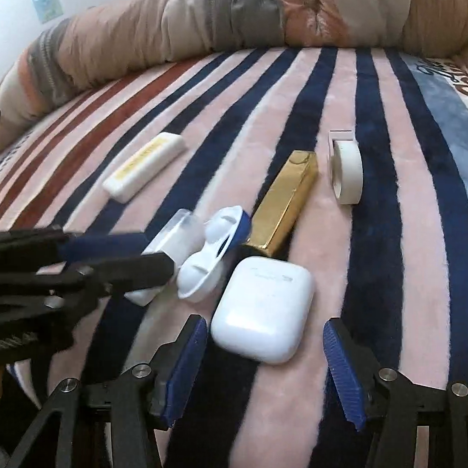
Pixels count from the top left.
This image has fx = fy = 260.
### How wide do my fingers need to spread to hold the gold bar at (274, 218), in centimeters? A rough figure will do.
2 cm

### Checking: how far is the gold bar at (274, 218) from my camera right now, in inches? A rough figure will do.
6 in

